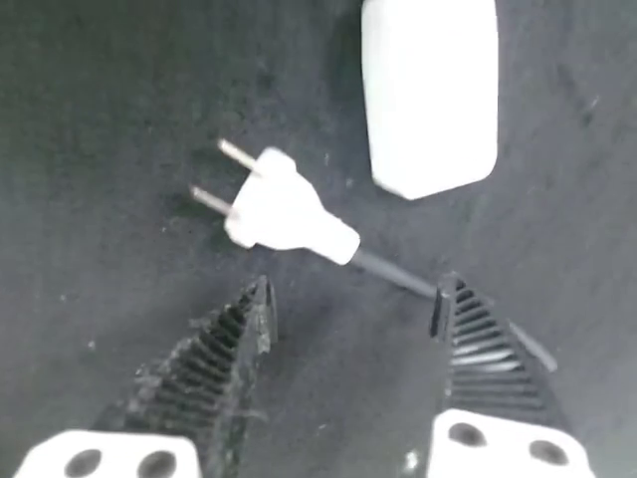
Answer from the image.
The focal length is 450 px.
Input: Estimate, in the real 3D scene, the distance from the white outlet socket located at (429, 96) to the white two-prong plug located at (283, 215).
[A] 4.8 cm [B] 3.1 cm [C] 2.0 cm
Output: [A] 4.8 cm
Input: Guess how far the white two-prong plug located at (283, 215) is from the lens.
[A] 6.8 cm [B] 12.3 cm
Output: [B] 12.3 cm
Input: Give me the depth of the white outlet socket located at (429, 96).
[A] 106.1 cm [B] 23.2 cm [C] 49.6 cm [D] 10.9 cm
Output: [D] 10.9 cm
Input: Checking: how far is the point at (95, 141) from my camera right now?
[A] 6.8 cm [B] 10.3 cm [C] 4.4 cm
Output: [B] 10.3 cm
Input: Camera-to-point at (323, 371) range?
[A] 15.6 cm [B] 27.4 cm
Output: [A] 15.6 cm
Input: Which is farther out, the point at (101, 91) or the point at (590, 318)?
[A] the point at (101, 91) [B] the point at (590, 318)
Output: [B] the point at (590, 318)
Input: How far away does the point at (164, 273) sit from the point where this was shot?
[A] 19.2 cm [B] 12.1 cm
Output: [B] 12.1 cm
